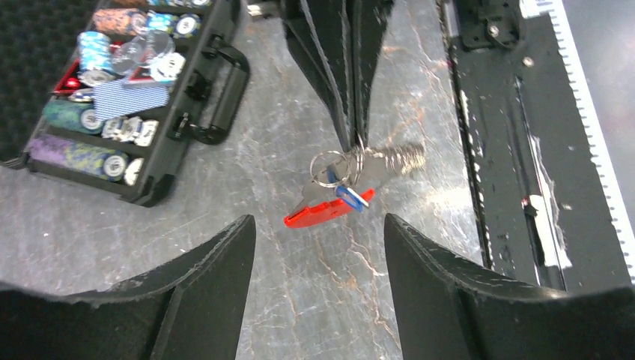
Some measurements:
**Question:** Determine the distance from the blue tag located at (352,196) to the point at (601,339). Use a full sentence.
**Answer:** The estimated distance from the point at (601,339) to the blue tag located at (352,196) is 0.155 meters.

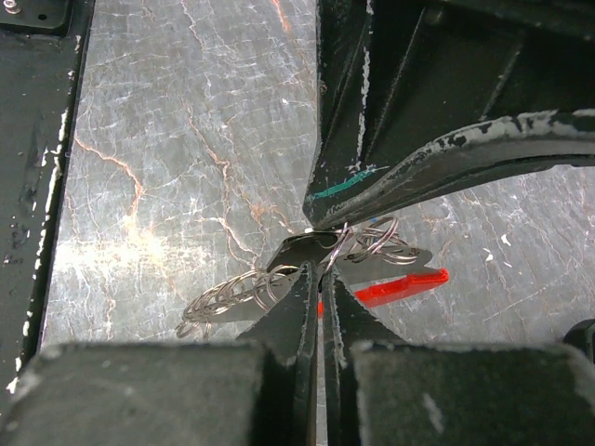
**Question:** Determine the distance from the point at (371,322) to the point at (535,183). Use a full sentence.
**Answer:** The estimated distance from the point at (535,183) to the point at (371,322) is 0.353 meters.

